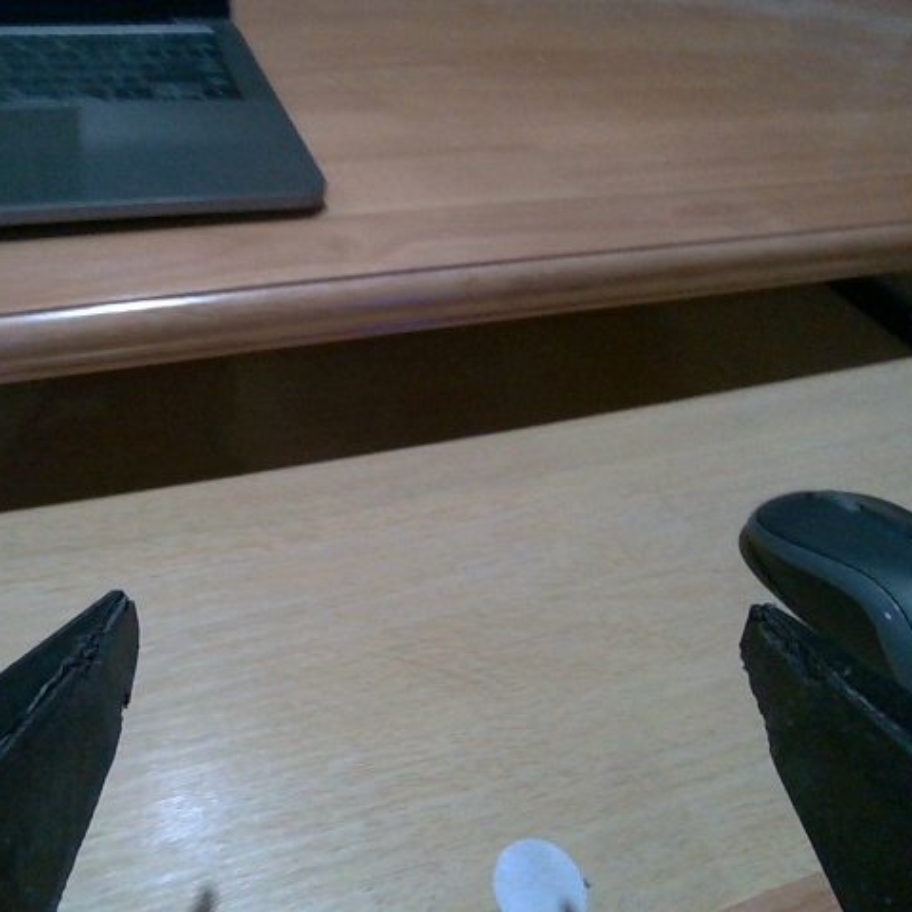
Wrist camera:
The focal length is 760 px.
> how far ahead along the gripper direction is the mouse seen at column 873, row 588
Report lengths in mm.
Roughly 112 mm ahead of the tips.
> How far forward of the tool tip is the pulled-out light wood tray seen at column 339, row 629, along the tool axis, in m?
0.112 m from the fingertips.
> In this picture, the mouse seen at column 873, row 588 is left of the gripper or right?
Looks like right.
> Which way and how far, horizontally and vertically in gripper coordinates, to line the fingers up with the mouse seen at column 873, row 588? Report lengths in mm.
The in-plane displacement from the gripper axis to the mouse seen at column 873, row 588 amounts to 152 mm right and 85 mm down.
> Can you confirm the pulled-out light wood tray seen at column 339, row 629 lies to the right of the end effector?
No
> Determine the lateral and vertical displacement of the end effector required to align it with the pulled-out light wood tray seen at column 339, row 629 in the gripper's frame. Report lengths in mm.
Move the gripper 20 mm left and 102 mm down.
